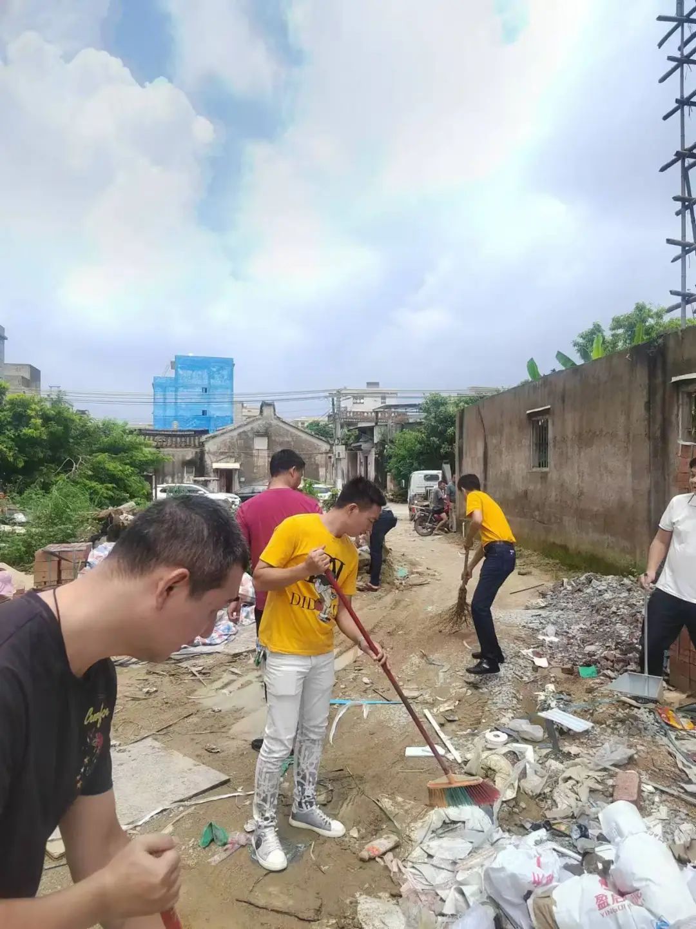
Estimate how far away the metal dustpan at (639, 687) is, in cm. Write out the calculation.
Edges: (609, 684), (662, 693)
Real span ≈ 36.7 cm
Apparent span = √((662 − 609)² + (693 − 684)²) = 54 px
Focal length ≈ 570 px
Depth = focal length × real span ÷ apparent span = 570 × 36.7 ÷ 54 = 387.4 cm
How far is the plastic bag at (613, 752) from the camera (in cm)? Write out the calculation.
Edges: (595, 752), (635, 752)
Real span ≈ 23.4 cm
Apparent span = 635 − 595 = 40 px
Depth = focal length × real span ÷ apparent span = 570 × 23.4 ÷ 40 = 333.4 cm
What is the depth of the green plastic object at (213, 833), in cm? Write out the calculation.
Edges: (200, 837), (229, 837)
Real span ≈ 14.5 cm
Apparent span = 229 − 200 = 29 px
Depth = focal length × real span ÷ apparent span = 570 × 14.5 ÷ 29 = 285.0 cm
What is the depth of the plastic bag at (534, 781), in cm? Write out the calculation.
Edges: (537, 763), (528, 795)
Real span ≈ 18.4 cm
Apparent span = √((537 − 528)² + (795 − 763)²) = 33 px
Depth = focal length × real span ÷ apparent span = 570 × 18.4 ÷ 33 = 317.8 cm
